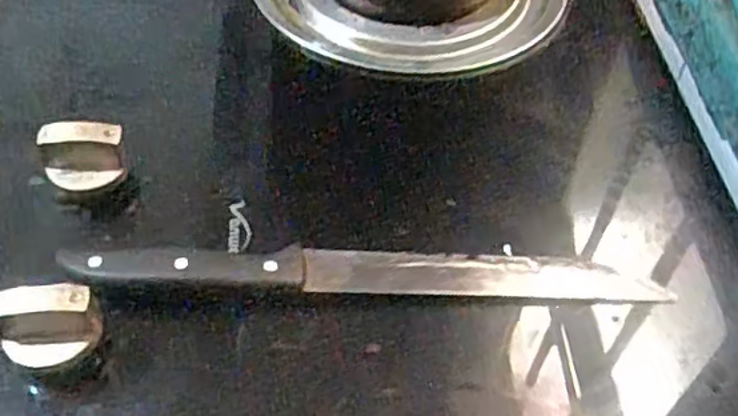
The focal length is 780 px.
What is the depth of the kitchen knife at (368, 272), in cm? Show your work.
Edge pixels: (57, 256), (659, 283)
Actual size across the line of sight ~ 27.4 cm
Size in the image = sqrt((659 - 57)**2 + (283 - 256)**2) = 603 px
Distance from the camera = focal length * actual size / size in the image = 780 * 27.4 / 603 = 35.4 cm
